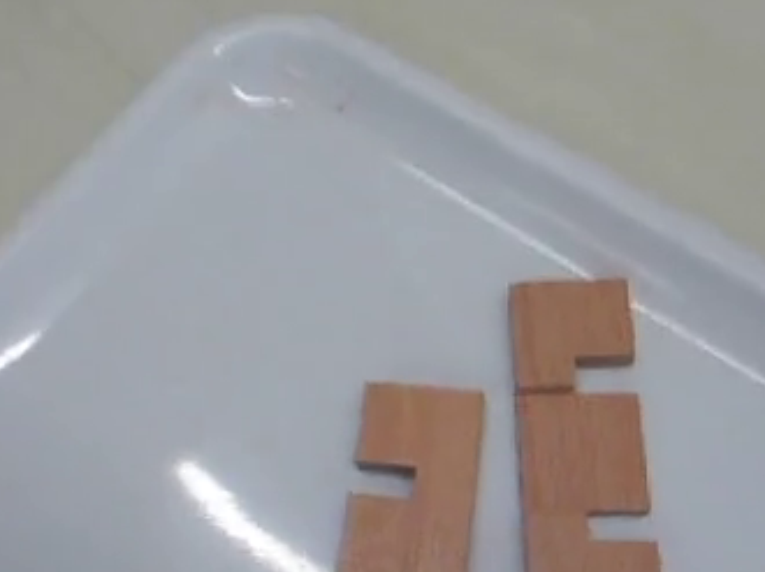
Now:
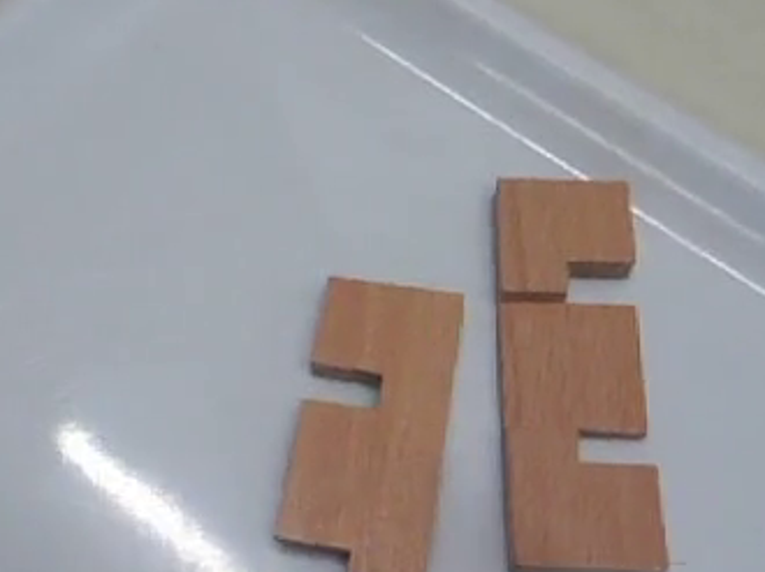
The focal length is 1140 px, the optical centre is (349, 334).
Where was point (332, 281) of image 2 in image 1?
[370, 386]
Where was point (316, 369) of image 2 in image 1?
[360, 465]
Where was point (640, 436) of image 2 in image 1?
[643, 513]
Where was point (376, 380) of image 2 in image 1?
[411, 473]
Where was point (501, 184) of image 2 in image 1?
[514, 287]
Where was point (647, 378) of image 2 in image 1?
[649, 458]
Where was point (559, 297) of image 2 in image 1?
[568, 389]
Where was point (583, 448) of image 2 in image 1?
[591, 526]
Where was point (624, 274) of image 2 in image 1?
[627, 364]
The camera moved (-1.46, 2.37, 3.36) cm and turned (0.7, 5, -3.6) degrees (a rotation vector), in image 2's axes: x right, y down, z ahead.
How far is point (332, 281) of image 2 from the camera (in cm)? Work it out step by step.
In image 1: (370, 386)
Lens distortion: small
Without the rotation = (370, 386) rotated by (-0.7, -5, 3.6) degrees = (267, 398)
Shift in y = 398 − 281 = 117 px
Pixels from centre = 398 − 334 = 64 px
Depth = (focal length × move down − pixels from centre × move ahead) / shift = (1140 × 2.37 − 64 × 3.36) / 117 = (2701.8 − 215.04) / 117 = 2486.76 / 117 = 21.3 cm
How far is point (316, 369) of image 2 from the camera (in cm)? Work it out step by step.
In image 1: (360, 465)
Lens distortion: small
Without the rotation = (360, 465) rotated by (-0.7, -5, 3.6) degrees = (252, 477)
Shift in y = 477 − 369 = 108 px
Pixels from centre = 477 − 334 = 143 px
Depth = (focal length × move down − pixels from centre × move ahead) / shift = (1140 × 2.37 − 143 × 3.36) / 108 = (2701.8 − 480.48) / 108 = 2221.32 / 108 = 20.6 cm
